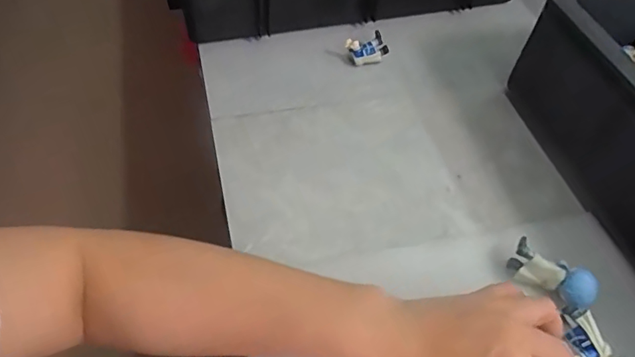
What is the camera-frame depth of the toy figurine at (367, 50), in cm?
55.6
